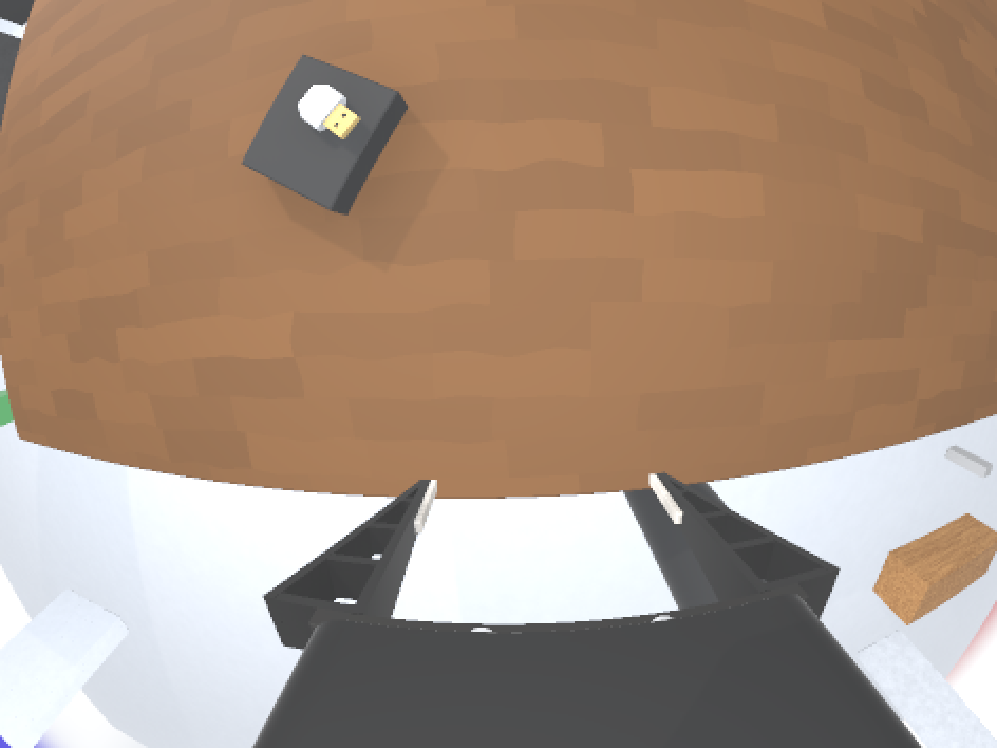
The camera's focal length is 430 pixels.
Is the box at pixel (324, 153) to the gripper's left or to its right? Format: JSON
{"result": "left"}
how far ahead along the gripper direction is the box
In cm, please. Format: JSON
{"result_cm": 3.3}
How far should I advance the hand so its fingertips are level with the USB stick (cm)? Format: JSON
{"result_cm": 2.4}
From the TCP, which is closer: the spot at pixel (423, 337) or the spot at pixel (391, 58)? Format: JSON
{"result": "spot at pixel (423, 337)"}
